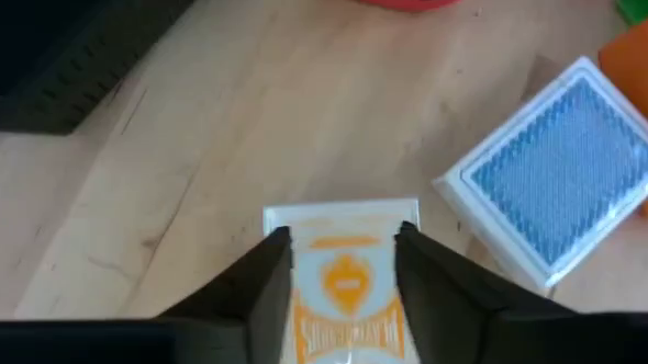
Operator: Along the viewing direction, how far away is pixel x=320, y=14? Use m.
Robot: That's 0.185 meters.
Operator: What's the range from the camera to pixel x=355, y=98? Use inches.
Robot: Depth: 7.0 inches.
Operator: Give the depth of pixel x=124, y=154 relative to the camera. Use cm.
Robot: That's 16.8 centimeters.
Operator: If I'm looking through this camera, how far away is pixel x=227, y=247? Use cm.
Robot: It's roughly 16.4 centimeters from the lens.
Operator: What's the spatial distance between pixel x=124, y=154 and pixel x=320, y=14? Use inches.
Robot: The distance is about 4.7 inches.
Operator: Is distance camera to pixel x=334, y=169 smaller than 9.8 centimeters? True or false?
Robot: False.
